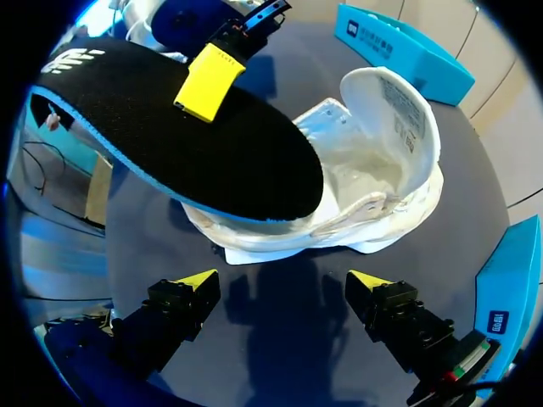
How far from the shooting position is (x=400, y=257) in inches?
7.32

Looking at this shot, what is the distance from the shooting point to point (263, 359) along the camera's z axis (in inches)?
6.17

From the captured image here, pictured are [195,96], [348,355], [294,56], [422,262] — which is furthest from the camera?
[294,56]

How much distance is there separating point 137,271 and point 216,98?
261 mm

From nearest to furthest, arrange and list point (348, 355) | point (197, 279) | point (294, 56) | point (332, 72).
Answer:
point (197, 279), point (348, 355), point (332, 72), point (294, 56)

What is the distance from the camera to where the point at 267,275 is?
0.187m

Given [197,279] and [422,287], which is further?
[422,287]

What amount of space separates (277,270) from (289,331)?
2.93 inches

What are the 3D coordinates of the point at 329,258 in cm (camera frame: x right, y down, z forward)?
(5.1, 5.6, 19.0)

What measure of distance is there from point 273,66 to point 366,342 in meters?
0.508

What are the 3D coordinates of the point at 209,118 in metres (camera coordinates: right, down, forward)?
(-0.035, -0.042, 0.070)

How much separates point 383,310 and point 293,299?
0.134 meters

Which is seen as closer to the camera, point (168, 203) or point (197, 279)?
point (197, 279)

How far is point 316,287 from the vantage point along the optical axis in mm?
181

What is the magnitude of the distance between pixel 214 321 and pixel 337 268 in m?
0.159

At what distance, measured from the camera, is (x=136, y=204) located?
0.703 feet

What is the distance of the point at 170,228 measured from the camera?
203 millimetres

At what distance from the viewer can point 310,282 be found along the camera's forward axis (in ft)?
0.602

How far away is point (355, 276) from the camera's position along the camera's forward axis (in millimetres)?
97

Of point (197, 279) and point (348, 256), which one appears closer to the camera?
point (197, 279)

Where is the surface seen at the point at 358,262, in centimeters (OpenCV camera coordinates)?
(8.6, 6.2, 18.7)

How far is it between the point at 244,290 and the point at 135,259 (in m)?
0.179

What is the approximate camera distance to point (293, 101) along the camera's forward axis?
25.8cm
